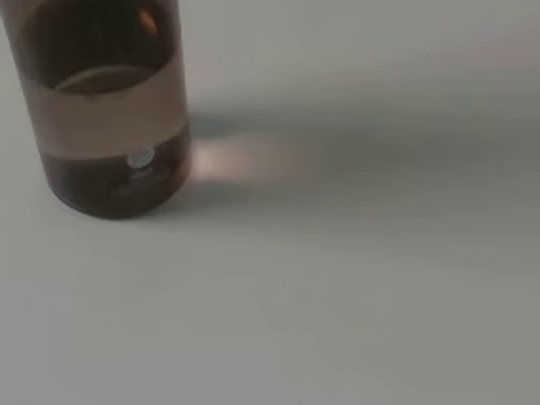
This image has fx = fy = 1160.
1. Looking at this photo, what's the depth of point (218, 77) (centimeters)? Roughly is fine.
52 centimeters
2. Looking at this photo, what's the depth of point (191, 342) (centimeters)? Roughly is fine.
42 centimeters
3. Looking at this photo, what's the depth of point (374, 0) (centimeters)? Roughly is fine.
55 centimeters
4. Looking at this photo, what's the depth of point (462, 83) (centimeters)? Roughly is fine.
51 centimeters
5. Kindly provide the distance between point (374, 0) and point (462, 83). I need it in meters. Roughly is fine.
0.07 meters
